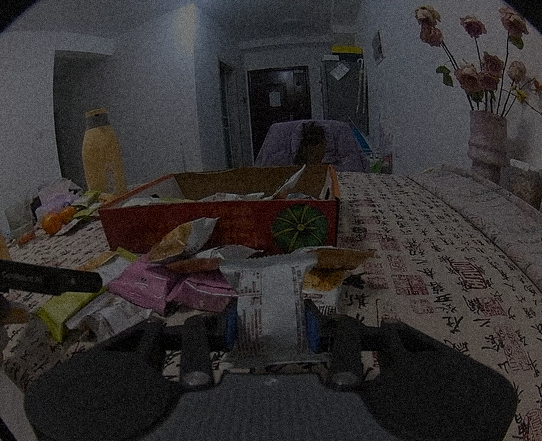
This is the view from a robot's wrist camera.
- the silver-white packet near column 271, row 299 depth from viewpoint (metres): 0.13
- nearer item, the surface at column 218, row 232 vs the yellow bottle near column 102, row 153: surface at column 218, row 232
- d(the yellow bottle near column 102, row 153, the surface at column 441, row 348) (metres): 0.86
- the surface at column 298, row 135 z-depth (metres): 1.21
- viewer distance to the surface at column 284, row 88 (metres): 4.09
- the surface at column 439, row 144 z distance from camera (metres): 0.99
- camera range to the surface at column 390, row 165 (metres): 1.90
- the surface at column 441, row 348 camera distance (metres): 0.06
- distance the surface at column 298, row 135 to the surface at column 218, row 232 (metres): 1.10
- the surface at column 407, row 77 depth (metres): 1.22
